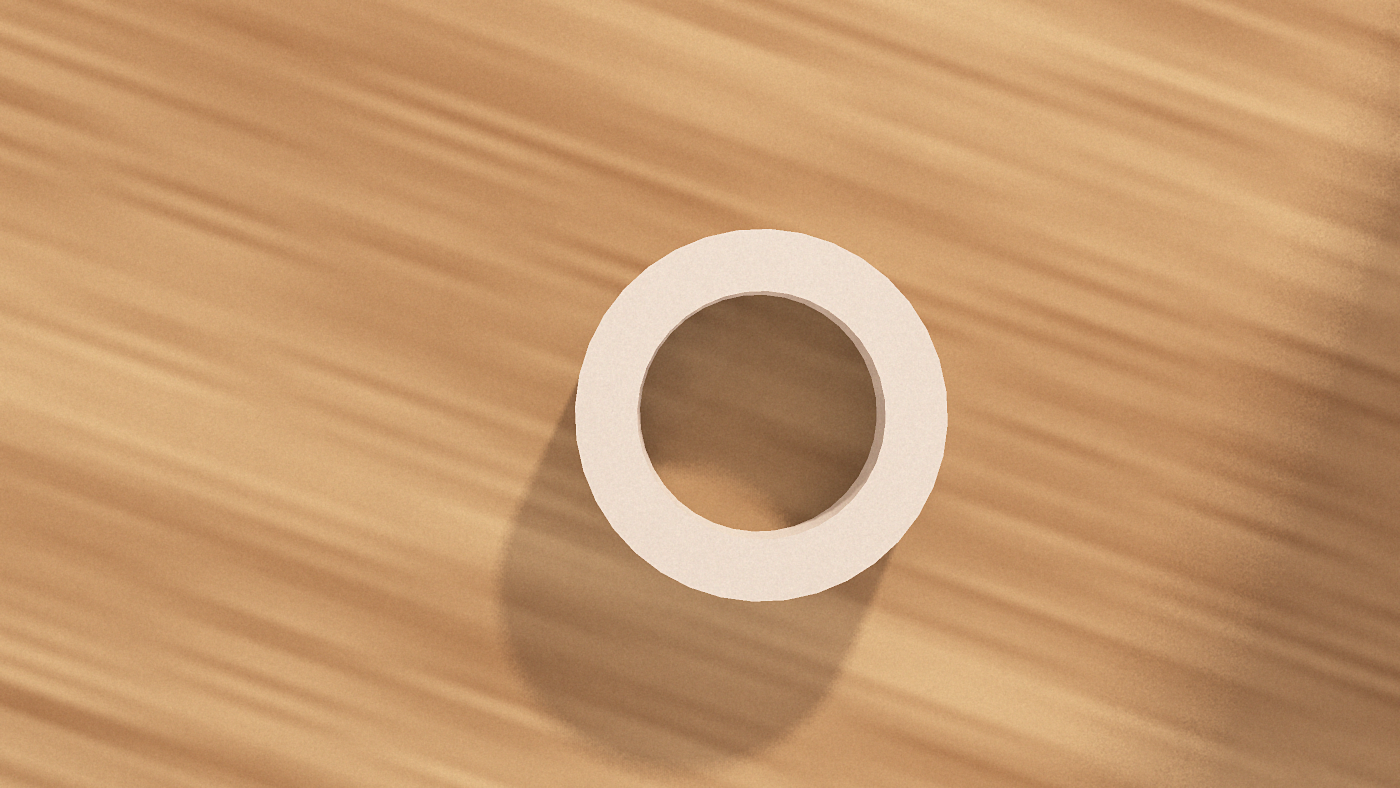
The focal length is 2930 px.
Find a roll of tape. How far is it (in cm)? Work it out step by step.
Pixel: (885, 469)
Opposite edges: (721, 234), (801, 596)
Apparent size = √((801 − 721)² + (596 − 234)²) = 371 px
Actual size ≈ 4.8 cm
Depth = focal length × actual size ÷ apparent size = 2930 × 4.8 ÷ 371 = 37.9 cm
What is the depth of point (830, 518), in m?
0.377
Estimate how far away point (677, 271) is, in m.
0.377
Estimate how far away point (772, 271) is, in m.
0.377
